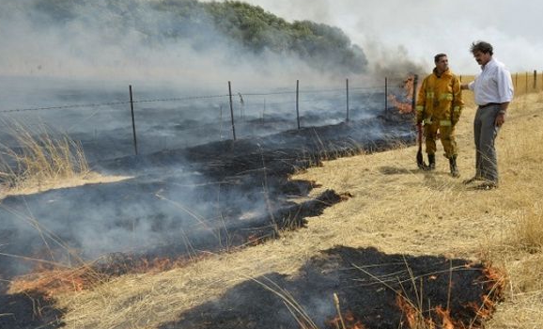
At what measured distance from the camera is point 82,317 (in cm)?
361

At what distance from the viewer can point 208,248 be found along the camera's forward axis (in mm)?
4784

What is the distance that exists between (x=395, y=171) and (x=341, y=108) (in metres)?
11.6

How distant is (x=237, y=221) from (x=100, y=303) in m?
2.10

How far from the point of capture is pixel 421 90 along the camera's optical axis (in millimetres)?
6865

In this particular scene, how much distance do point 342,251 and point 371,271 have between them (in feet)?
1.62

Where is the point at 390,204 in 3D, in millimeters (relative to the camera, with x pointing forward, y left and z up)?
(5602, -1469, -494)

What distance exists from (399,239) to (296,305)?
164cm

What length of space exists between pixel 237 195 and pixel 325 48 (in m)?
34.7

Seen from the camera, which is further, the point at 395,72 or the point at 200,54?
the point at 395,72

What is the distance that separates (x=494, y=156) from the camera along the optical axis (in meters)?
5.70

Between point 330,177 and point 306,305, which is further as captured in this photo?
point 330,177

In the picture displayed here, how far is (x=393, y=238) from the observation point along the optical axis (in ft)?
14.8

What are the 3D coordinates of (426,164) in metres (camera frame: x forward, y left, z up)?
(7.37, -2.51, -0.01)

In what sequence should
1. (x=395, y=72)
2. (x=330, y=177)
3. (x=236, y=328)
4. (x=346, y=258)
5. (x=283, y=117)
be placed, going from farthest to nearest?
(x=395, y=72) → (x=283, y=117) → (x=330, y=177) → (x=346, y=258) → (x=236, y=328)

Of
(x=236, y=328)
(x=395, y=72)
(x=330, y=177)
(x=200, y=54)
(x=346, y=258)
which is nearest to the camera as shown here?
(x=236, y=328)

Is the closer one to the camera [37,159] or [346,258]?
[346,258]

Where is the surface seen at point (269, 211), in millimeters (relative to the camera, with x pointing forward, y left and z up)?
(5881, 30, -616)

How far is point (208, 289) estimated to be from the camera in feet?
12.3

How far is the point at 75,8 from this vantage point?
948 inches

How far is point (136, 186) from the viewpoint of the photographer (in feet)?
22.4

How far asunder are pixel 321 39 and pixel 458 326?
129ft

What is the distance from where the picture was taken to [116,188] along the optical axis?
672cm
